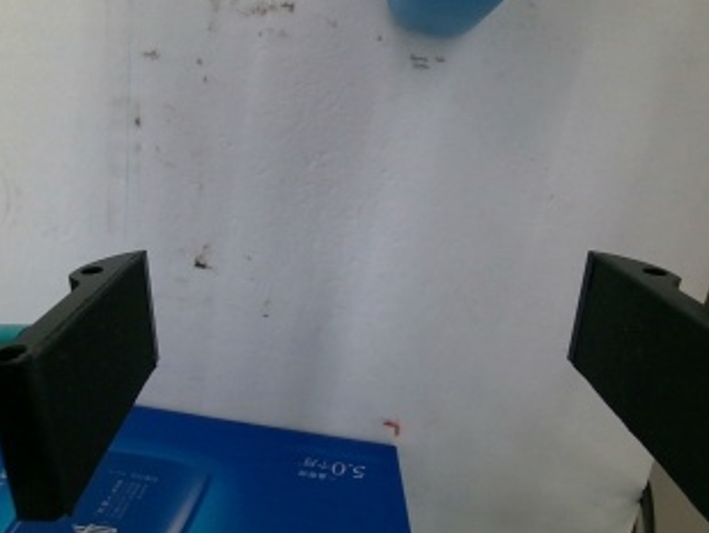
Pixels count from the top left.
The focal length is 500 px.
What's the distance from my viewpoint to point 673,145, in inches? 9.6
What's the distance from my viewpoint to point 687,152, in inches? 9.6
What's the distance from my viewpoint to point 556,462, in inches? 10.9
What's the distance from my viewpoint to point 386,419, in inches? 10.6
